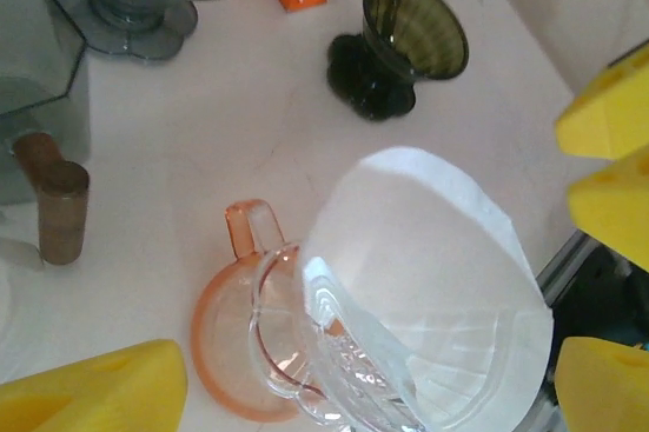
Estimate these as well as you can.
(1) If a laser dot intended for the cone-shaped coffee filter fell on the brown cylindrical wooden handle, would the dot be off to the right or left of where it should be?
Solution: left
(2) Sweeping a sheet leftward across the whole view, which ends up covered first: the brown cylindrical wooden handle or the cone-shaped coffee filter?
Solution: the cone-shaped coffee filter
